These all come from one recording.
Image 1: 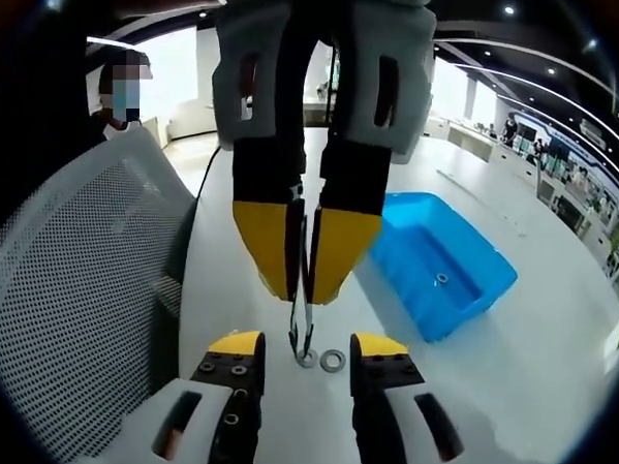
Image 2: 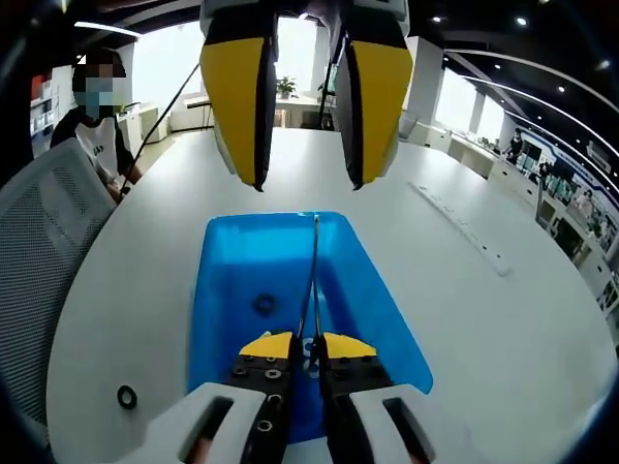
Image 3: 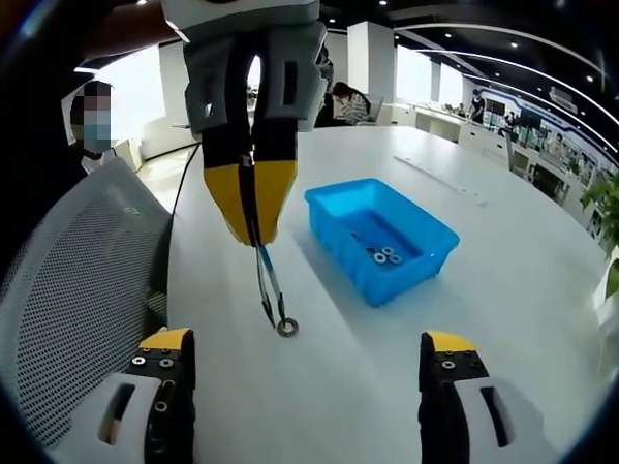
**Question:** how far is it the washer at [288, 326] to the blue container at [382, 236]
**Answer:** 0.174 m

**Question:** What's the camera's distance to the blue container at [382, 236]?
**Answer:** 0.285 m

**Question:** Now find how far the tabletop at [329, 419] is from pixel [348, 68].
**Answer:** 5.075 m

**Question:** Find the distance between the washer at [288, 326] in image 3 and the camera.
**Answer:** 0.185 m

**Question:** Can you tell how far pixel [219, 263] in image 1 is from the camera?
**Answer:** 0.219 m

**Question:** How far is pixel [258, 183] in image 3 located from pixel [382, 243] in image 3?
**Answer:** 0.210 m

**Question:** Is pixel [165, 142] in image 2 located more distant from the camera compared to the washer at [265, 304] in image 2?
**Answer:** yes

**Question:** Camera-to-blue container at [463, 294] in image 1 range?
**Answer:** 0.189 m

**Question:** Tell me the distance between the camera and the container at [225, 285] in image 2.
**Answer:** 0.180 m

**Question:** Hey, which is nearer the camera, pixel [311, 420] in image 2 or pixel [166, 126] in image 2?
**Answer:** pixel [311, 420] in image 2

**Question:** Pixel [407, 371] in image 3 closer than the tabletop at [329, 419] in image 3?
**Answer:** no

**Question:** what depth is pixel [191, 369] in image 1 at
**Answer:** 0.125 m

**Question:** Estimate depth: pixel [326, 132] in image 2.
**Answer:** 0.761 m

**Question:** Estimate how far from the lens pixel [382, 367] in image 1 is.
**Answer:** 0.069 m

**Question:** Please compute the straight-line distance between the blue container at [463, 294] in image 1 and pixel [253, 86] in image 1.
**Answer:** 0.257 m

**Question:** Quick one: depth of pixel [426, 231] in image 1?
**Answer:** 0.273 m

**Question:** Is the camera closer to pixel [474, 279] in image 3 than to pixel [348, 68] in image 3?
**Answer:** yes

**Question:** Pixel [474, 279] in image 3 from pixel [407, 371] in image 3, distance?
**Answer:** 0.158 m

